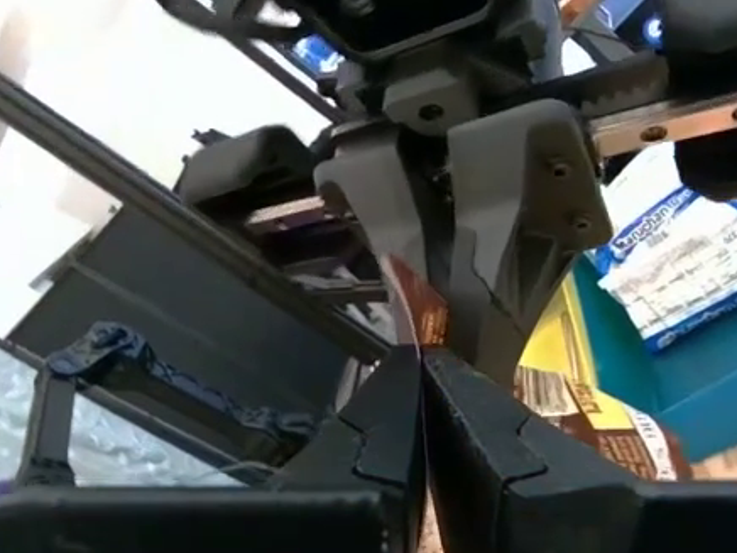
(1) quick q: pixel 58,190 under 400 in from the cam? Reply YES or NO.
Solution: YES
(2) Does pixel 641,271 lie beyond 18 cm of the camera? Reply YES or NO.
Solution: YES
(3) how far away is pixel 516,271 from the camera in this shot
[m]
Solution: Roughly 0.138 m
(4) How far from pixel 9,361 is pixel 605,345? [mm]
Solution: Roughly 2862 mm
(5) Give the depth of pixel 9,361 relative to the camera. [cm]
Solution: Roughly 258.5 cm
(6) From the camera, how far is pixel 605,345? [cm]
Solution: Roughly 45.8 cm
